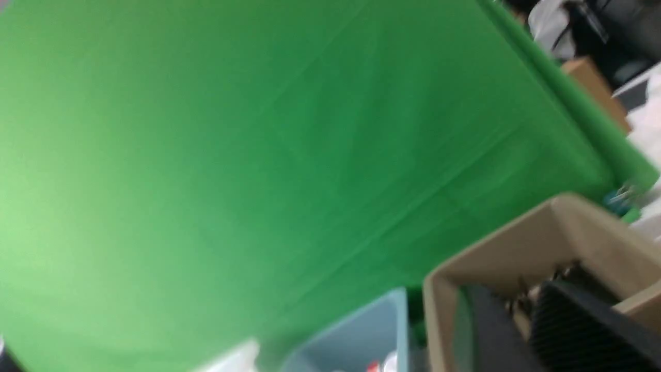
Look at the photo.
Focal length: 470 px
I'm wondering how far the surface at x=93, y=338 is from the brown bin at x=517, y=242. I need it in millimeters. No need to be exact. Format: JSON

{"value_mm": 717}

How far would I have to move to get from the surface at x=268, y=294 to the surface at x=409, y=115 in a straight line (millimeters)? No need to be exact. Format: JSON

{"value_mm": 351}

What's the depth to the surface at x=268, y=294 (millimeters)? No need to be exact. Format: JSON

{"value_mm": 738}

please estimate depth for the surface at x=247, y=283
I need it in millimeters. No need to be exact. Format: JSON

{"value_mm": 739}

